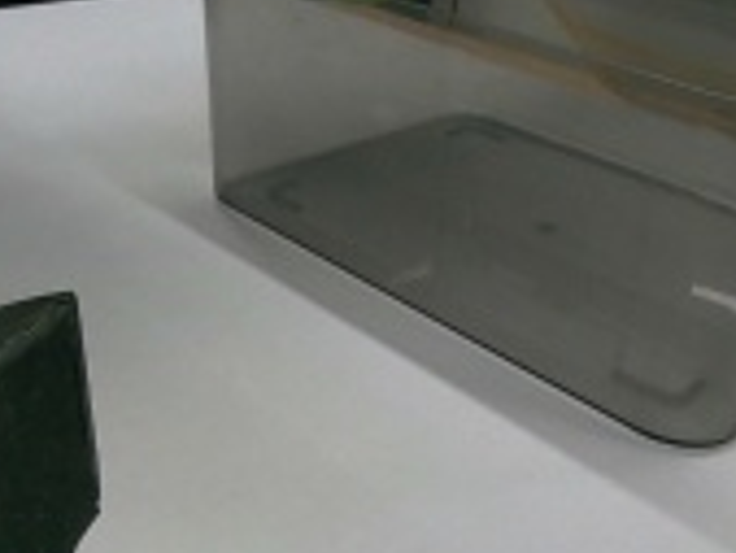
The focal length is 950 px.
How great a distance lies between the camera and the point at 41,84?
0.484 meters

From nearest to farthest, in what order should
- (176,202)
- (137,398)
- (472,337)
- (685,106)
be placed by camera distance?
(685,106), (137,398), (472,337), (176,202)

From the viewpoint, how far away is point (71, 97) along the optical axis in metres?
0.470

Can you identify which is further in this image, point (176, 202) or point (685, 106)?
point (176, 202)

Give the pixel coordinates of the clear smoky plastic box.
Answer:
[568,241]

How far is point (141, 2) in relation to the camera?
64.0 cm

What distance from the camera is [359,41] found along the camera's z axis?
284 mm

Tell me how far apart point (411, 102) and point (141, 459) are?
124 mm

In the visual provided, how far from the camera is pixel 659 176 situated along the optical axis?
0.226m

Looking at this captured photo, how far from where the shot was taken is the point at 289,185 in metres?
0.335

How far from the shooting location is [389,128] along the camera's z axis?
0.943 ft

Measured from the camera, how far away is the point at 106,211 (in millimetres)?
364

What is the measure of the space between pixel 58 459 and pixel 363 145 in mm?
220

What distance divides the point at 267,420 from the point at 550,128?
0.355ft

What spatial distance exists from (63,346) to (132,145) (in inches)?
13.59

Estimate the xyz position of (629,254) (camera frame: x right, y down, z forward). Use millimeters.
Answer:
(68, -6, 239)

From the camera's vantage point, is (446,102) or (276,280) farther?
(276,280)

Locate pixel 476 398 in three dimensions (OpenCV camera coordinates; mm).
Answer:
(32, 35, 270)
